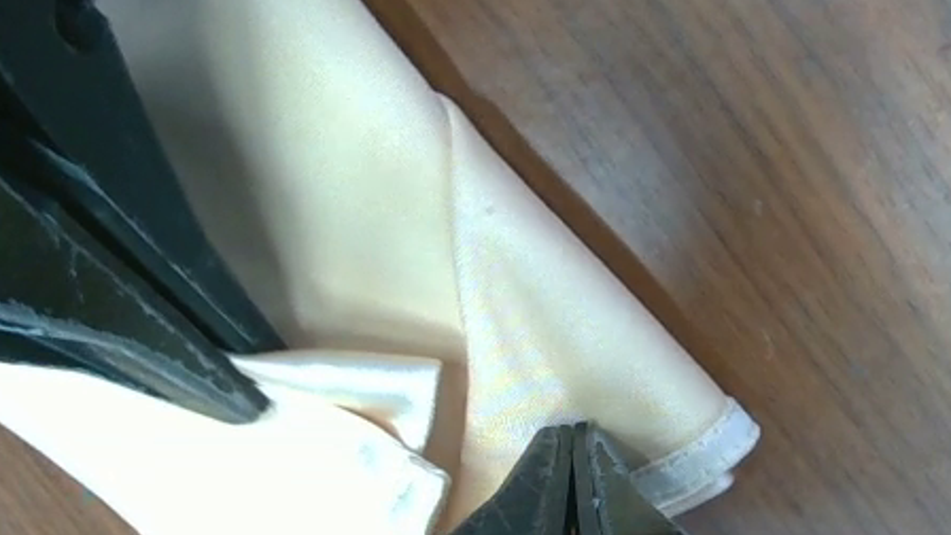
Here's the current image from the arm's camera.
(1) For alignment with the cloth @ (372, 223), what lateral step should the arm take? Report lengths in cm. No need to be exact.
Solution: left: 3
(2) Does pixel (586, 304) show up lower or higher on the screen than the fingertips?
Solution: higher
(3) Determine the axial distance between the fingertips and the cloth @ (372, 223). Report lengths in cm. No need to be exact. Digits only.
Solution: 3
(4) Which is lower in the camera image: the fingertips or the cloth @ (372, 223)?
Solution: the fingertips
